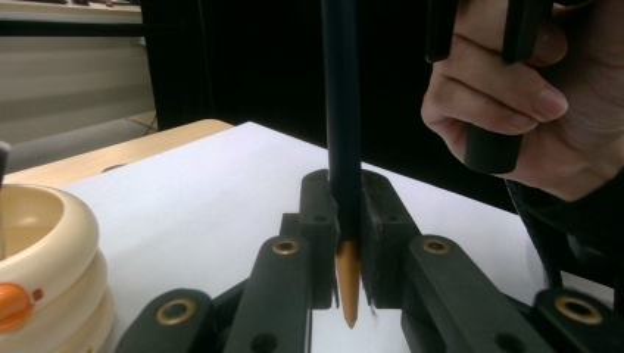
**Can you tell how far the spot at pixel 445,78 is from the camera?**
About 0.143 metres.

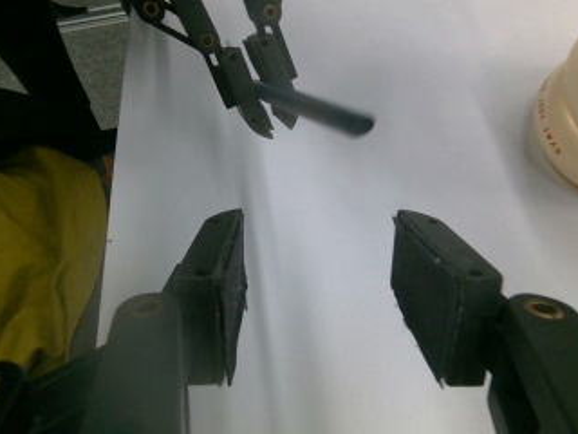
**Can you tell how far the spot at pixel 569,295 is from the camera?**
About 0.212 metres.

